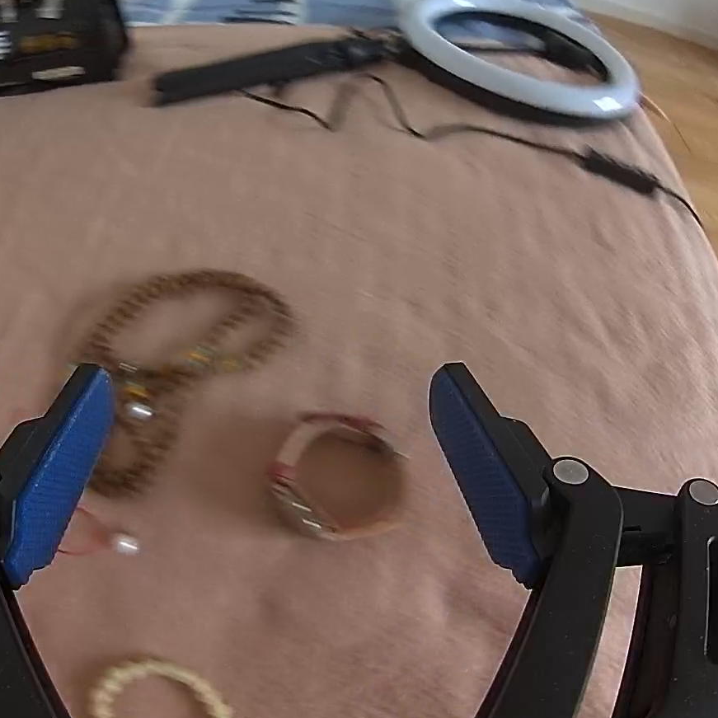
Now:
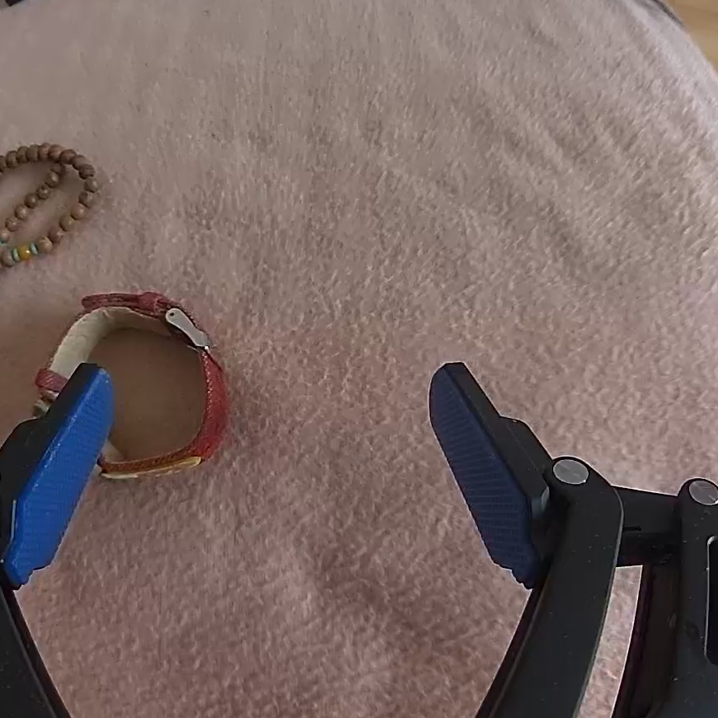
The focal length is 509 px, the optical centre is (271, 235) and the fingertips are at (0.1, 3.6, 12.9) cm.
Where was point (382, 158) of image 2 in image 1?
[495, 329]
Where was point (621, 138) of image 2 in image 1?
[646, 325]
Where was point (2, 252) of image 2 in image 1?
[209, 361]
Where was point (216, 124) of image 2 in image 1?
[380, 285]
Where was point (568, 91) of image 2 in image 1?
[616, 287]
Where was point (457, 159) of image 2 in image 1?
[543, 335]
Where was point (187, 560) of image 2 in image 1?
[366, 593]
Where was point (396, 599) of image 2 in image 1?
[496, 613]
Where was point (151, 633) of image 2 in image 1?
[332, 644]
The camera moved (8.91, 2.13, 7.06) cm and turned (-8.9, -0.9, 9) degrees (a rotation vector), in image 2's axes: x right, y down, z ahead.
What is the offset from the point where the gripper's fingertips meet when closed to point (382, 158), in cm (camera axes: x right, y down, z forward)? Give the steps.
Same point in image 1: (495, 329)
Lens distortion: too large to triangulate
Depth by eye ~ 18.7 cm
Right of the camera = (x - centre x) * depth / focal length = (382 - 271) * 18.7 / 509 = 4.1 cm
Down from the camera = (y - centre y) * depth / focal length = (158 - 235) * 18.7 / 509 = -2.8 cm
From the fingertips = (right, down, depth) - fingertips = (4.1, -2.8, 18.7) - (0.1, 3.6, 12.9) = (4.0, -6.4, 5.8) cm
Would the fingertips close on that exact spot? no
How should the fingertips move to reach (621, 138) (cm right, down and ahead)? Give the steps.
Same point in image 1: (646, 325)
Lens distortion: too large to triangulate
Depth by eye ~ 17.3 cm
Right of the camera ~ 14.7 cm
Down from the camera ~ -4.0 cm
From the fingertips = (right, down, depth) - fingertips = (14.7, -4.0, 17.3) - (0.1, 3.6, 12.9) = (14.6, -7.6, 4.4) cm
Would the fingertips close on that exact spot? no
